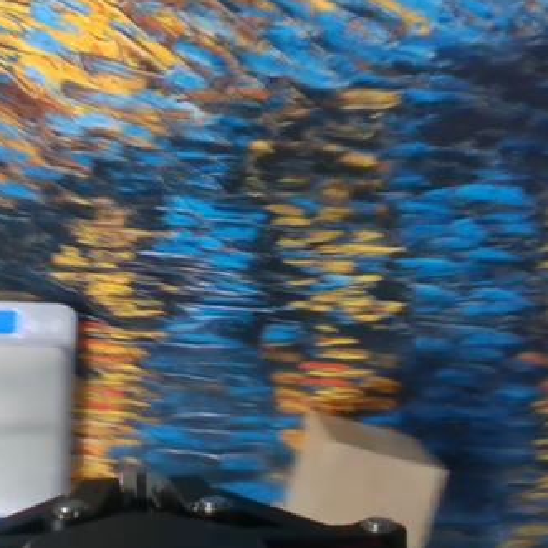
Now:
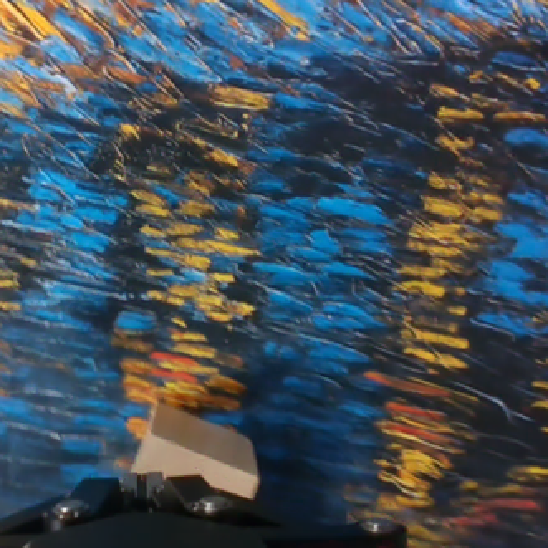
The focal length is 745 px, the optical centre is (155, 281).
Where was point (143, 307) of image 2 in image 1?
[289, 318]
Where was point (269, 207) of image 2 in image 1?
[408, 203]
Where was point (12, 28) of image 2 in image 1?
[135, 64]
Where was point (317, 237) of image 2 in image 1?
[460, 226]
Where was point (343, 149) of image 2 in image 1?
[477, 136]
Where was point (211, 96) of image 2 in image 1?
[340, 101]
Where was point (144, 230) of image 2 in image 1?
[283, 243]
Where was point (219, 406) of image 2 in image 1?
[376, 407]
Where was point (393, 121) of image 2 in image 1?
[526, 101]
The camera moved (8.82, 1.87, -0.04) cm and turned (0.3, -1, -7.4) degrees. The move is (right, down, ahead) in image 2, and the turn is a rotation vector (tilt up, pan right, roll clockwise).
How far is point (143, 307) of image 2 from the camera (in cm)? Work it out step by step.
Same point in image 1: (289, 318)
Lens distortion: small
Without the rotation = (289, 318) rotated by (-0.3, 1, 7.4) degrees = (296, 340)
Disparity in x = 296 - 143 = 153 px
Pixels from centre = 296 - 155 = 141 px
Depth = (focal length * move right - pixels from centre * move ahead) / disparity = (745 * 8.82 - 141 * (-0.04)) / 153 = (6570.9 - (-5.64)) / 153 = 6576.54 / 153 = 43.0 cm
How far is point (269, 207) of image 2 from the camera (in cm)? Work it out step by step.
Same point in image 1: (408, 203)
Lens distortion: small
Without the rotation = (408, 203) rotated by (-0.3, 1, 7.4) degrees = (430, 241)
Disparity in x = 430 - 269 = 161 px
Pixels from centre = 430 - 155 = 275 px
Depth = (focal length * move right - pixels from centre * move ahead) / disparity = (745 * 8.82 - 275 * (-0.04)) / 161 = (6570.9 - (-11)) / 161 = 6581.9 / 161 = 40.9 cm
